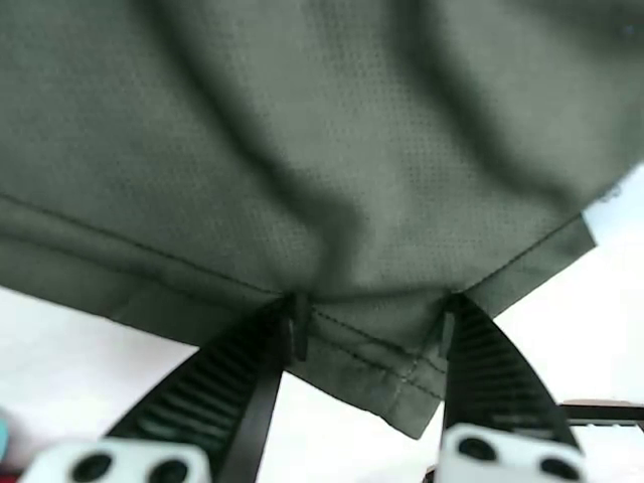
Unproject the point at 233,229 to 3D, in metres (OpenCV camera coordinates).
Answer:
(-0.021, -0.003, 0.107)

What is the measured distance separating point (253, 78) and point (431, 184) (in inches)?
1.92

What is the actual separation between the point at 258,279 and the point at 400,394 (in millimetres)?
63

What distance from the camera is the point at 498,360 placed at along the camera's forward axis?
0.327ft

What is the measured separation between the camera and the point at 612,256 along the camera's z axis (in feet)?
0.475

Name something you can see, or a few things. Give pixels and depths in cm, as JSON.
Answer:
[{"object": "stitched hem", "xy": [352, 354], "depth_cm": 13.9}]

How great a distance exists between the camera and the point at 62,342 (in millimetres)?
117

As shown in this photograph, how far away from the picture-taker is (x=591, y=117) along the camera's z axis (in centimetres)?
10.8

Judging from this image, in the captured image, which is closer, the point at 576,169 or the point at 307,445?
the point at 576,169

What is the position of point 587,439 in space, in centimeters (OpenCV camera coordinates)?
(11.6, 8.6, 20.0)

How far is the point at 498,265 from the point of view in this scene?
128mm

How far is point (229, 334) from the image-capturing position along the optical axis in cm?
10.7

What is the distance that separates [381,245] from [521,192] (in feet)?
0.124

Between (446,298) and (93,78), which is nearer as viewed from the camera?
(93,78)

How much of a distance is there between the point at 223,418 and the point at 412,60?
7.9 cm

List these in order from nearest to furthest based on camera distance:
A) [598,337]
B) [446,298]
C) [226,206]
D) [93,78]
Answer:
[93,78] < [226,206] < [446,298] < [598,337]

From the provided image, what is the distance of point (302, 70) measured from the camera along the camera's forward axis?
8.8cm

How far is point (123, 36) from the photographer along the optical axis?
0.080m
